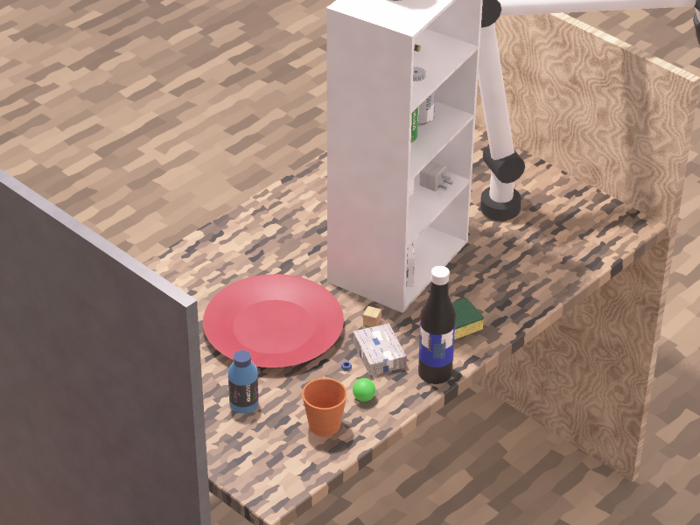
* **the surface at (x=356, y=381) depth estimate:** 3.11 m.
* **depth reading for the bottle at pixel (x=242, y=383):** 3.05 m.
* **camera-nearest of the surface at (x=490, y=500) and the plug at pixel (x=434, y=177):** The plug at pixel (x=434, y=177).
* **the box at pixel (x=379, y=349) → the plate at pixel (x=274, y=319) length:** 0.22 m.
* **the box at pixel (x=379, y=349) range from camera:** 3.18 m.
